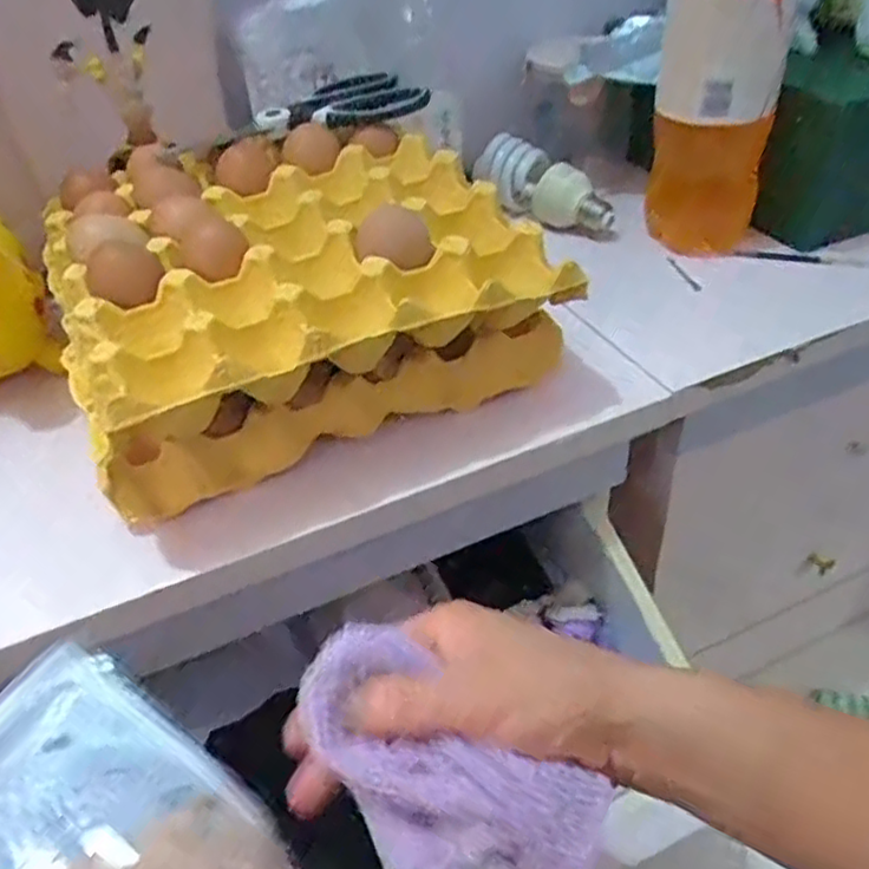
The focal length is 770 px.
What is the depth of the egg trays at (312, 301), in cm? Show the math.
Edge pixels: (91, 452), (582, 270)
Physical size: about 34.3 cm
Size in the image = sqrt((582 - 91)^2 + (452 - 270)^2) = 524 px
Distance = focal length * physical size / size in the image = 770 * 34.3 / 524 = 50.4 cm
